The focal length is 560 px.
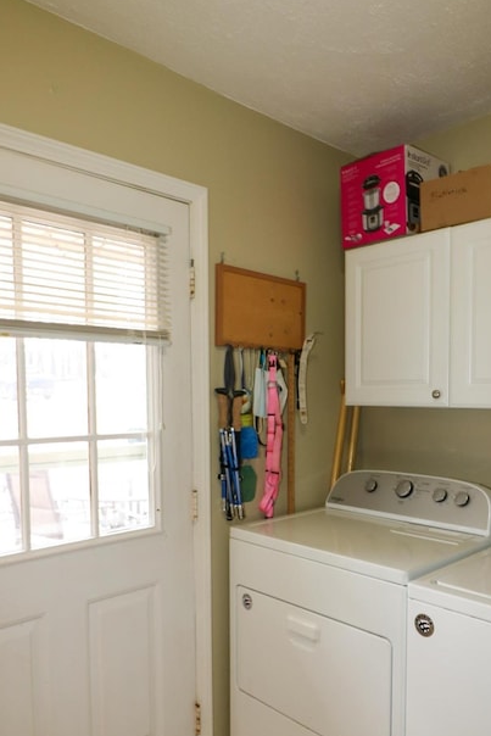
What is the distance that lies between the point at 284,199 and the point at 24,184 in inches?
38.8

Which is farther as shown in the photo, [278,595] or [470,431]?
[470,431]

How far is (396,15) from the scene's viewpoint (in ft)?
5.28

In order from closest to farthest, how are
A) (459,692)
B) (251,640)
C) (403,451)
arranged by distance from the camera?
(459,692) < (251,640) < (403,451)

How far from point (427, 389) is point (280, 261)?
0.76 m

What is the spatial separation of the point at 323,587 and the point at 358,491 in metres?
0.62

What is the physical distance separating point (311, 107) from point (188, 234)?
2.20ft

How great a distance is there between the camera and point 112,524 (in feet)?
5.80

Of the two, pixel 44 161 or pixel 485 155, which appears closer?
pixel 44 161

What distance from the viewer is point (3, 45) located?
63.0 inches

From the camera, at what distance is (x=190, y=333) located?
195 cm

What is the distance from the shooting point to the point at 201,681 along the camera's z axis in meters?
1.92

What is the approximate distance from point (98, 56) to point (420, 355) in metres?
1.35

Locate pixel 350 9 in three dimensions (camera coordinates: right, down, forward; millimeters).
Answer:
(288, -955, 1597)

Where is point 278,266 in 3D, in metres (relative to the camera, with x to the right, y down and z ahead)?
(0.13, -0.38, 2.22)

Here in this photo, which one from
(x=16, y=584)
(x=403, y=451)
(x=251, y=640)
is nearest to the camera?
(x=16, y=584)

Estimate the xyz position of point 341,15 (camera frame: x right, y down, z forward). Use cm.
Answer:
(27, -95, 162)

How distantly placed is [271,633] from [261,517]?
1.47ft

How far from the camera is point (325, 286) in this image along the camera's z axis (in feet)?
7.87

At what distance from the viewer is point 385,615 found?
4.78ft

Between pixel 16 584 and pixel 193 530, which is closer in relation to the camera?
pixel 16 584

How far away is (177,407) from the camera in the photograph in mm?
1905

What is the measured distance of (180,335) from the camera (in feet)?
6.30
